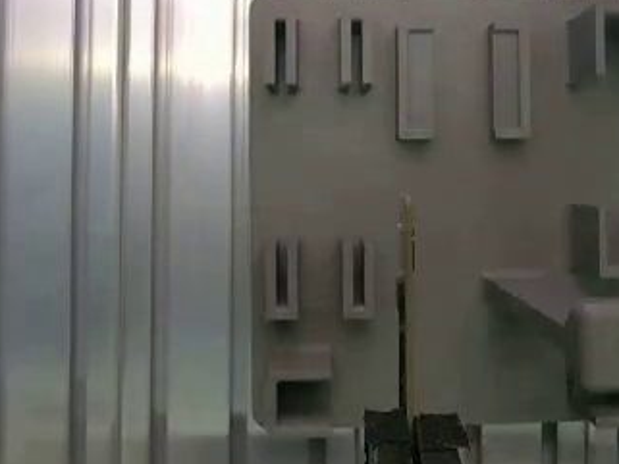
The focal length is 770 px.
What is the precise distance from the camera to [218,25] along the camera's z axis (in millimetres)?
383

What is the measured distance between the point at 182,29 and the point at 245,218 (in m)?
0.101

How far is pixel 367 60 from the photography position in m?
0.354

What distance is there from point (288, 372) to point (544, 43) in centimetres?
20.5

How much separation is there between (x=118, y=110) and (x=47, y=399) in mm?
148

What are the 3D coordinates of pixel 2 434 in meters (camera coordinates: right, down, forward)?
(-0.151, 0.099, 0.400)

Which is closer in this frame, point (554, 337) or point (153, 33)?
point (554, 337)

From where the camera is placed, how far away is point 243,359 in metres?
0.396

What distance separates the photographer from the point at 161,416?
398mm

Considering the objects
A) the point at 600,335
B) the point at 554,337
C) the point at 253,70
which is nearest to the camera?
the point at 600,335

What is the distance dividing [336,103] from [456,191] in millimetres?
75

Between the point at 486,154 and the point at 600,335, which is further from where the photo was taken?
the point at 486,154

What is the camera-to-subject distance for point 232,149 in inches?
15.25

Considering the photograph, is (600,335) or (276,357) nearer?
(600,335)

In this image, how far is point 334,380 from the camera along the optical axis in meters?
0.390

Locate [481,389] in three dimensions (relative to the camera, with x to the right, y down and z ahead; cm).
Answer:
(8.7, 7.9, 38.9)

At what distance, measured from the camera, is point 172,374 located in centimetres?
39.7

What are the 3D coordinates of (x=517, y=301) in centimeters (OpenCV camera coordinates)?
(9.0, 3.0, 32.9)

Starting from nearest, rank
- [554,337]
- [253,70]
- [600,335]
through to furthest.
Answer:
[600,335] < [554,337] < [253,70]

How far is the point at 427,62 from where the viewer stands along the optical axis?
36.7 centimetres

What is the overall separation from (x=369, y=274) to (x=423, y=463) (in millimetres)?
222

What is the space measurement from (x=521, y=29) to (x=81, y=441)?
29.9 centimetres

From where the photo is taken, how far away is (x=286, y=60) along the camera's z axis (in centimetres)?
35.8
